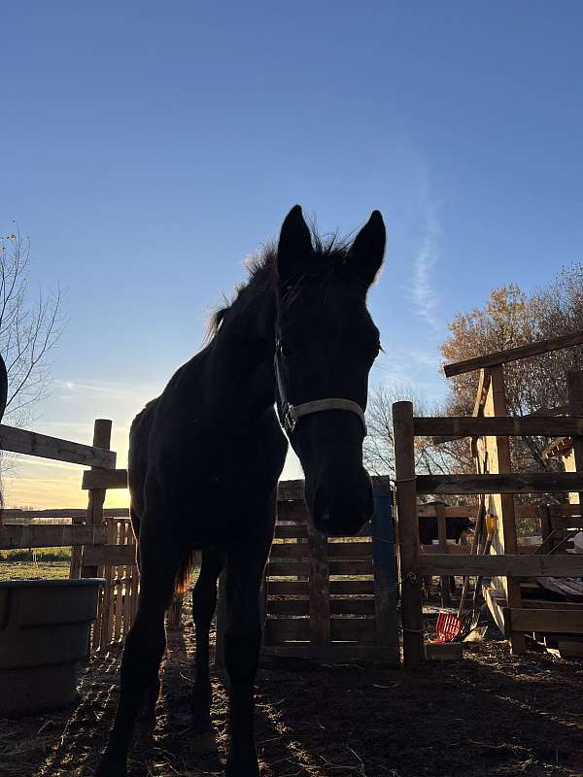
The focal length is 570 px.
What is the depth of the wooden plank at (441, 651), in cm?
520.3
